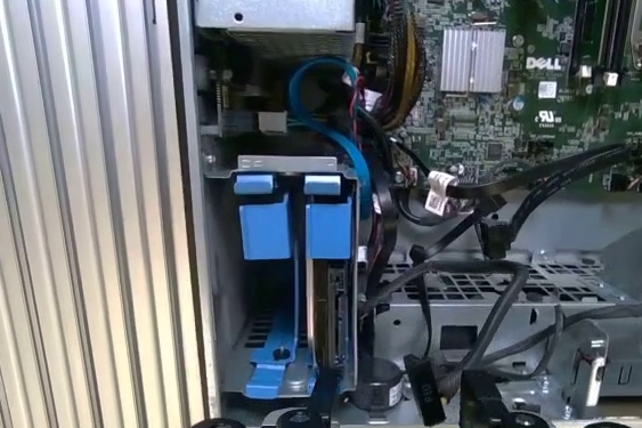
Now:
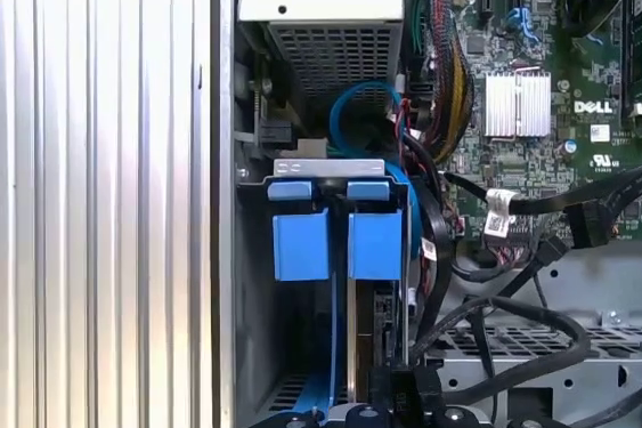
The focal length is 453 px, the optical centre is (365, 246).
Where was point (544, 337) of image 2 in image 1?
[479, 276]
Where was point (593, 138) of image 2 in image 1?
[540, 94]
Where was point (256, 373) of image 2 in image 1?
[231, 321]
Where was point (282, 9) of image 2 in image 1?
[238, 16]
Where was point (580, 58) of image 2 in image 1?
[537, 12]
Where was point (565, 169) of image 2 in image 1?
[512, 124]
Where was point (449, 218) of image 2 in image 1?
[403, 168]
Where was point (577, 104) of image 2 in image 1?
[529, 60]
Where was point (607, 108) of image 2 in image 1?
[556, 65]
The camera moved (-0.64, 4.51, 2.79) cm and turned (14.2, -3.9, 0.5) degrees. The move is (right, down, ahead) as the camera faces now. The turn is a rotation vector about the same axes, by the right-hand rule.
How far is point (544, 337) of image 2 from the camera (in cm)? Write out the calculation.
In image 1: (479, 276)
Lens distortion: small
Corrected for the turn = (479, 276) rotated by (-14.2, 3.9, -0.5) degrees = (520, 394)
Shift in y = 394 − 337 = 57 px
Pixels from centre = 394 − 246 = 148 px
Depth = (focal length × move down − pixels from centre × move ahead) / shift = (453 × 4.51 − 148 × 2.79) / 57 = (2043.03 − 412.92) / 57 = 1630.11 / 57 = 28.6 cm
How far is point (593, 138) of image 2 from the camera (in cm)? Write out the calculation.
In image 1: (540, 94)
Lens distortion: small
Corrected for the turn = (540, 94) rotated by (-14.2, 3.9, -0.5) degrees = (566, 207)
Shift in y = 207 − 138 = 69 px
Pixels from centre = 207 − 246 = -39 px
Depth = (focal length × move down − pixels from centre × move ahead) / shift = (453 × 4.51 − (-39) × 2.79) / 69 = (2043.03 − (-108.81)) / 69 = 2151.84 / 69 = 31.2 cm
